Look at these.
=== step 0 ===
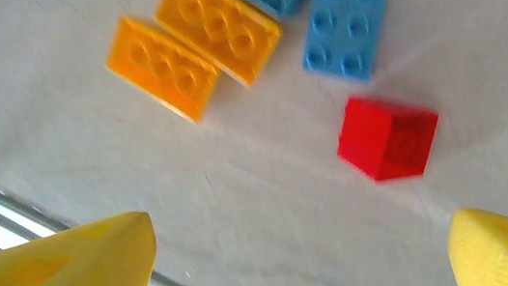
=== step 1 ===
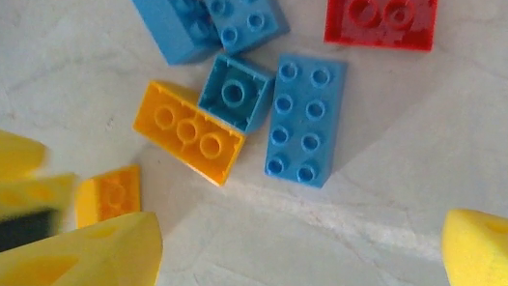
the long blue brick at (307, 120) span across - 3.3 centimeters
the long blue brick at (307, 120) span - 6.1 centimeters
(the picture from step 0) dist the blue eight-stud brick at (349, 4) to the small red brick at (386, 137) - 6.0 centimeters
